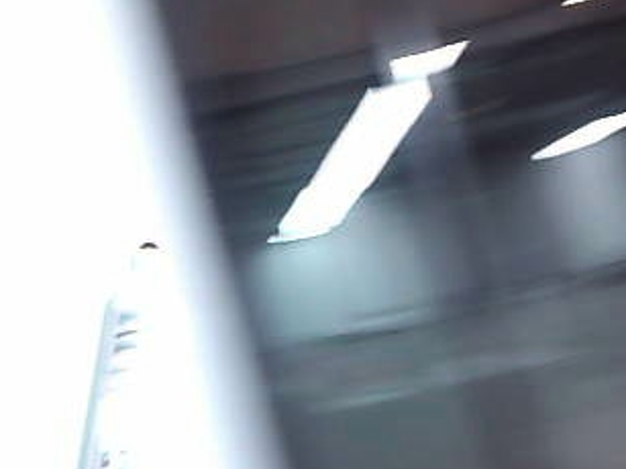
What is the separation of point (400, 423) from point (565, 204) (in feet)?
2.580

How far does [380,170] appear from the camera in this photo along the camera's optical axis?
2.786 metres

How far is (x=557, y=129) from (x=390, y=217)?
1.699 ft

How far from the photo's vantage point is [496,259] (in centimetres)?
277.7

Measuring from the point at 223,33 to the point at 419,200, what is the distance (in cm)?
76.1

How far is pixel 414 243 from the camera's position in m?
2.785

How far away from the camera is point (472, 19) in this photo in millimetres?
2772

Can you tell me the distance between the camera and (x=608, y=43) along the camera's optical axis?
9.045ft

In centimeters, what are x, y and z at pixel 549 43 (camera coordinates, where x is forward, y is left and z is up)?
(276.4, -65.5, 53.0)

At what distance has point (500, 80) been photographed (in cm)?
276.9

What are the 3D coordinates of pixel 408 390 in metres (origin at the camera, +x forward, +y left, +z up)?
(2.795, -0.285, -0.466)

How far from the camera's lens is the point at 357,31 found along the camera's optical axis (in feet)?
9.128

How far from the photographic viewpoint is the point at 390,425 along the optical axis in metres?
2.803

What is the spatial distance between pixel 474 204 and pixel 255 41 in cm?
79.7

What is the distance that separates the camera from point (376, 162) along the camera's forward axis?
278.6cm

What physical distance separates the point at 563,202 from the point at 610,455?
741 millimetres

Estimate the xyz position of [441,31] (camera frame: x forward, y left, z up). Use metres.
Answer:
(2.773, -0.360, 0.576)

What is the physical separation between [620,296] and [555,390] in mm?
321
